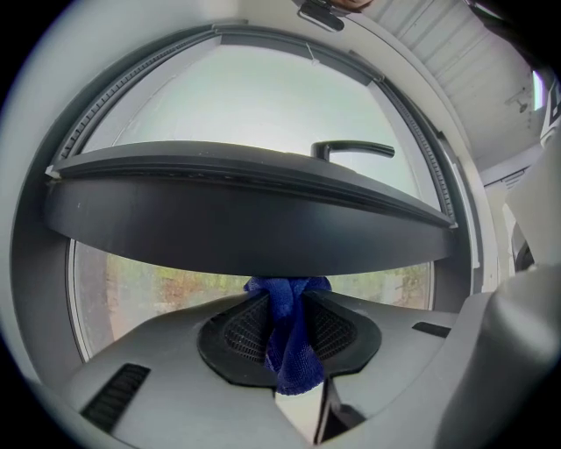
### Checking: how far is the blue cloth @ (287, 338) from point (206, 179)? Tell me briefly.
Around 13.2 centimetres, point to point.

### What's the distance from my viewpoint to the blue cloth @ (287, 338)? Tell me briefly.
Approximately 8.9 centimetres.

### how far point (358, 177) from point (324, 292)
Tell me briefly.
Approximately 9.7 centimetres.

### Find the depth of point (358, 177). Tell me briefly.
Somewhere near 10.3 centimetres.

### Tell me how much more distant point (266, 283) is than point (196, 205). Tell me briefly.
Roughly 2.0 centimetres farther from the camera.

